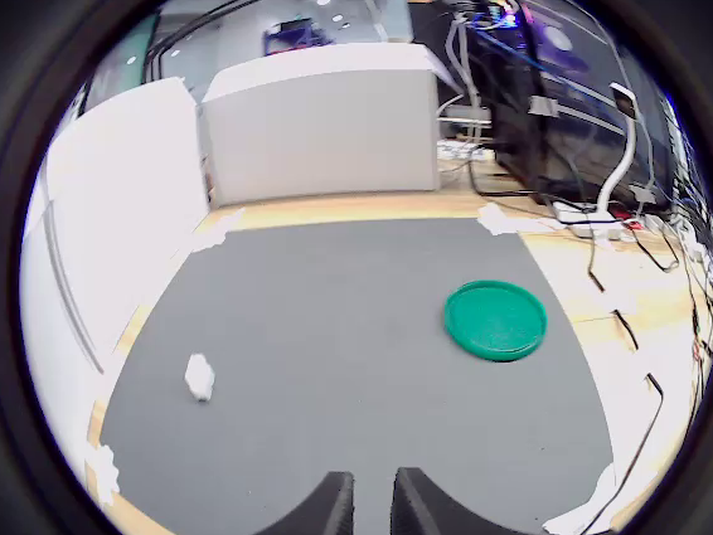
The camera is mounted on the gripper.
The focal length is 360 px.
What distance is the green lid near [495, 321] from the camera at? Answer: 25.2 cm
Of the white terminal near [199, 375] and the spot at [148, 129], which has the smaller depth? Answer: the white terminal near [199, 375]
What depth would a depth sensor at the camera report for the spot at [173, 121]? Answer: 38.0 cm
nearer the camera? the spot at [348, 82] or the spot at [524, 497] Answer: the spot at [524, 497]
Please report the distance between the lens and the spot at [543, 385]. Answer: 19.5 cm
In this picture, how far from the camera is the spot at [495, 399]? Answer: 19.6 cm
What distance separates the spot at [258, 455] from the camera? Answer: 17.6 cm
Could you work out the distance between the spot at [524, 497] and the green lid near [495, 321]? Answer: 15.2 cm
